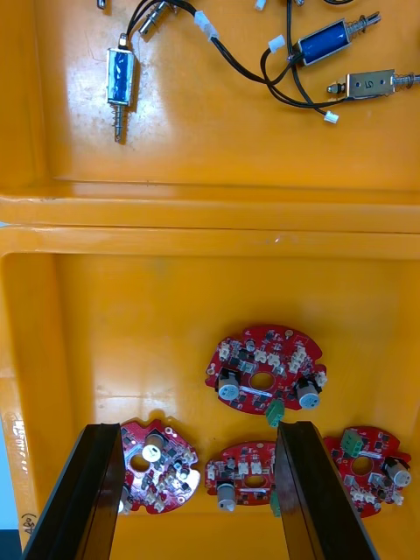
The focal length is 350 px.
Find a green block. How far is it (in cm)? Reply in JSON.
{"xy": [350, 442], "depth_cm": 29.6}
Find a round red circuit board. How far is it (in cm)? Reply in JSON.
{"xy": [283, 356], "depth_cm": 26.3}
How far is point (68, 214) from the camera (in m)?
0.179
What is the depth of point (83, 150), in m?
0.231
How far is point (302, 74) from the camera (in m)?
0.221
